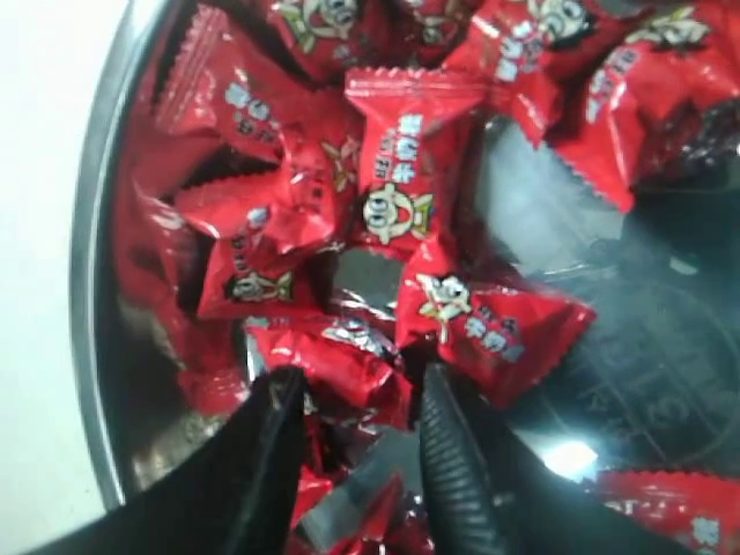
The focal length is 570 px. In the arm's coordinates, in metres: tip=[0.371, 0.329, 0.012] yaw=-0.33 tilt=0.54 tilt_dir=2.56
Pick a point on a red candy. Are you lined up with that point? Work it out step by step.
Red candy: pixel (504, 334)
Spot straight below the gripper: (365, 404)
Error right in the picture ~ 0.027 m
Error up in the picture ~ 0.020 m
Picture right, in the arm's axes = (cos(yaw), sin(yaw)) = (cos(-0.33), sin(-0.33)) = (0.946, -0.324)
Picture up, in the arm's axes = (-sin(yaw), cos(yaw)) = (0.324, 0.946)
Move = error right * picture right + error up * picture up = 0.027 * (0.946, -0.324) + 0.020 * (0.324, 0.946) = (0.032, 0.010) m
New position = tip + move = (0.371, 0.329) + (0.032, 0.010) = (0.403, 0.339) m
Length of the move = sqrt(0.032**2 + 0.010**2) = 0.034 m
Lined up (within 0.02 m)? 0.034 >= 0.02, so no
